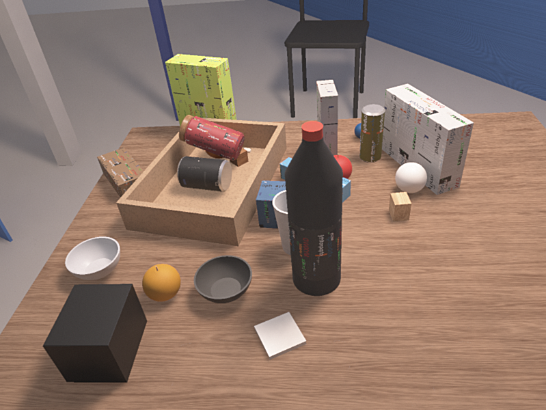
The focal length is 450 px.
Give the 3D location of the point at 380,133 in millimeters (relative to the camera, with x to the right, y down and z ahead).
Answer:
(254, -168, 1058)

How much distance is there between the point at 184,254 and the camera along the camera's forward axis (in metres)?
0.90

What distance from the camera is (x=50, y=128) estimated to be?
93.84 inches

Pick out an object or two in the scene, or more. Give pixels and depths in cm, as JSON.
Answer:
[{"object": "can", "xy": [204, 173], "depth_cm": 101.2}, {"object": "box", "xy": [328, 113], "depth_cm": 102.2}, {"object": "bottle", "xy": [314, 214], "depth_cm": 67.5}, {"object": "jar", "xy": [211, 137], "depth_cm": 104.3}]

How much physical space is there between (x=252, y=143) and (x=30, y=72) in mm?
1584

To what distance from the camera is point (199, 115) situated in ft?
3.99

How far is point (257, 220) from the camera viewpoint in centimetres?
96.6

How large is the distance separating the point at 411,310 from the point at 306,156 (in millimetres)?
324

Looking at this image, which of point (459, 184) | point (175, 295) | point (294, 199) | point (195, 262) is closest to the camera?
point (294, 199)

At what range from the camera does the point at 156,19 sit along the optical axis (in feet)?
8.12

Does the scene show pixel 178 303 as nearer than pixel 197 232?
Yes

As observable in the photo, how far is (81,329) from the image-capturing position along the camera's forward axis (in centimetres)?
65.3

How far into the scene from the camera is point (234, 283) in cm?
82.4

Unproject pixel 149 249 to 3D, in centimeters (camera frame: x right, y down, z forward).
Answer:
(-25.3, 9.2, 92.0)

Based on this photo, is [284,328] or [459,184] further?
[459,184]

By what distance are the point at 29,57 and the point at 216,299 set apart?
77.67 inches

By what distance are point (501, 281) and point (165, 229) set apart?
647mm

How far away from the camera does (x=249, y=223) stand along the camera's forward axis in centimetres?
95.6
